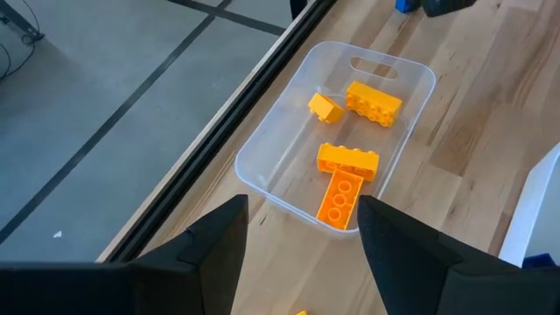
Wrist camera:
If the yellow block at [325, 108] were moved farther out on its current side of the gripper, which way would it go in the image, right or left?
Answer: right
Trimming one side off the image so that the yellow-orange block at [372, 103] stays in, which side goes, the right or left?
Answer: left
